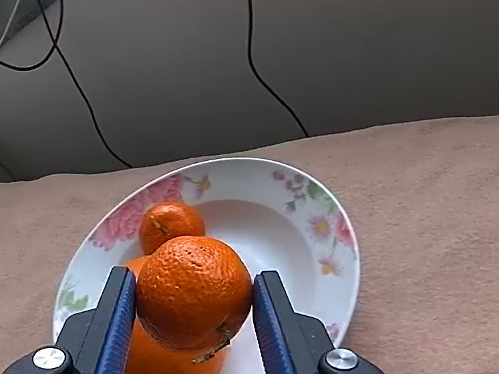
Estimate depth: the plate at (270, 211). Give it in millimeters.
245 millimeters
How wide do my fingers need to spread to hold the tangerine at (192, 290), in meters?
0.033 meters
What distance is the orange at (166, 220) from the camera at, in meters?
0.243 meters
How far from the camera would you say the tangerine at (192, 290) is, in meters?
0.108 meters
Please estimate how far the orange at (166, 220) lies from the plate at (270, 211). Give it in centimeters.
6.3 centimeters
